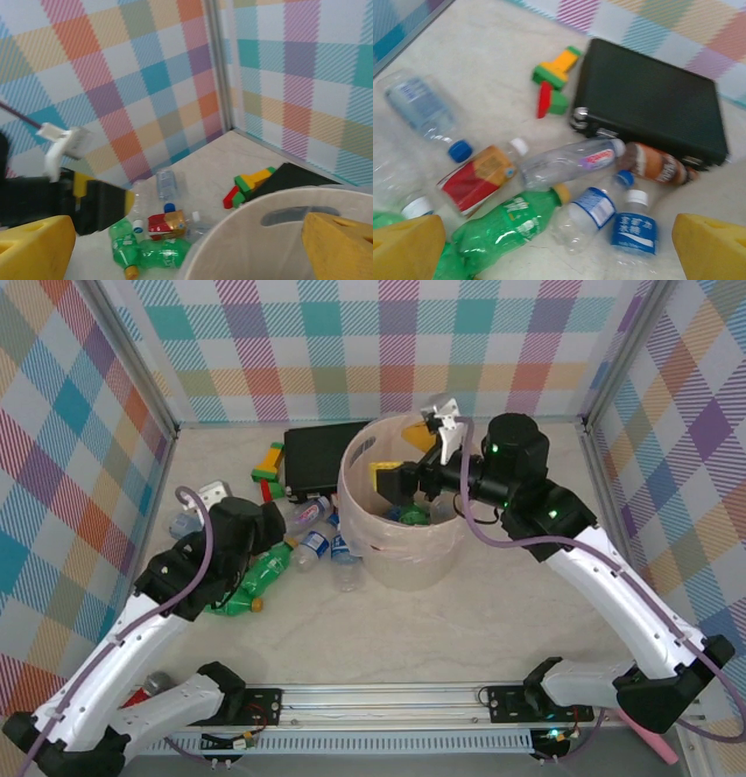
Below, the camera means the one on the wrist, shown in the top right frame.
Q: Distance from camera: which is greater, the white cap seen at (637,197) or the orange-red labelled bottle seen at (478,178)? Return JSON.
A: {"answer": "white cap"}
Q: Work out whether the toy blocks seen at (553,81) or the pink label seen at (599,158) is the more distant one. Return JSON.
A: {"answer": "toy blocks"}
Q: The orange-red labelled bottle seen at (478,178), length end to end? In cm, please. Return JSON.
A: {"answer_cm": 12.7}
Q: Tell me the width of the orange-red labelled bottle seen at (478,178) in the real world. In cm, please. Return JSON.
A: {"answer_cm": 5.4}
